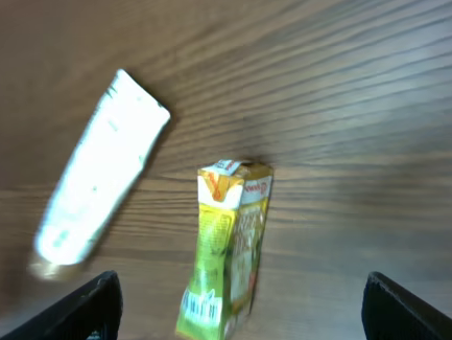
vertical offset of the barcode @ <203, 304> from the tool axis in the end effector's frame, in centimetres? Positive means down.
10.8
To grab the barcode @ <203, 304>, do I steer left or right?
left
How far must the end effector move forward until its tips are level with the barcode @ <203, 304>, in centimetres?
9.6
